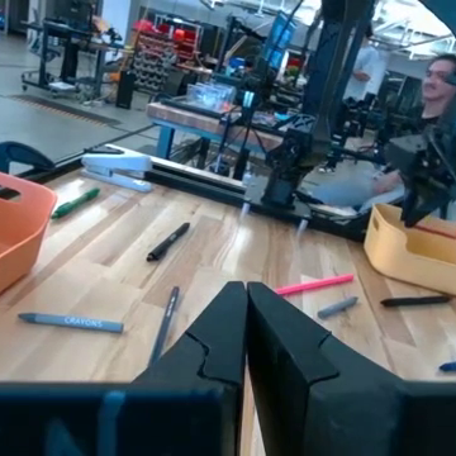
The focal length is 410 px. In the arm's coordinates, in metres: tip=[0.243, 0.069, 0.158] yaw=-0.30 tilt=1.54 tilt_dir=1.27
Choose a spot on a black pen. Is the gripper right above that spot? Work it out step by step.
Black pen: pixel (158, 251)
Going straight down, the gripper lands: below the image
Offset right in the image ≈ -0.045 m
Offset up in the image ≈ 0.371 m
Image right, in the arm's axes = (cos(yaw), sin(yaw)) = (cos(-0.30), sin(-0.30)) = (0.955, -0.296)
Image up, in the arm's axes = (-sin(yaw), cos(yaw)) = (0.296, 0.955)
Move = offset right · image right + offset up · image up = -0.045 · (0.955, -0.296) + 0.371 · (0.296, 0.955) = (0.067, 0.368) m
Target = tip + move = (0.243, 0.069) + (0.067, 0.368) = (0.310, 0.437) m
Distance to move = √(0.067² + 0.368²) = 0.374 m
Lined up (within 0.02 m)? 0.374 ≥ 0.02, so no
